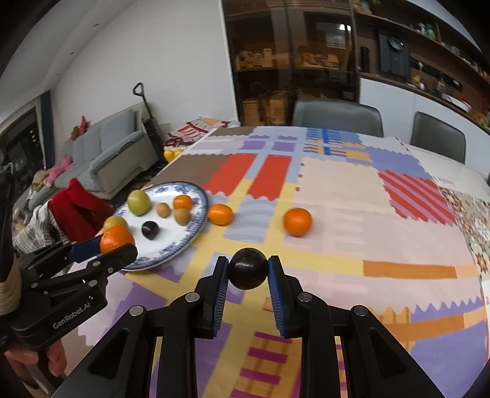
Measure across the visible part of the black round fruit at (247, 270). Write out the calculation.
Physical span ~ 2.6 cm
Opposite edges: (247, 247), (247, 289)
Span in pixels = 289 - 247 = 42 px
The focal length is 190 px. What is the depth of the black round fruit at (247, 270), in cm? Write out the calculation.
Distance = focal length * physical span / span in pixels = 190 * 2.6 / 42 = 11.8 cm
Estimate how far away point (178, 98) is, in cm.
154.3
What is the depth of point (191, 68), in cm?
130.0
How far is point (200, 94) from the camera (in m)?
1.47
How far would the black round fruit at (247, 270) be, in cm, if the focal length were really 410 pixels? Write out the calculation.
Distance = focal length * physical span / span in pixels = 410 * 2.6 / 42 = 25.4 cm
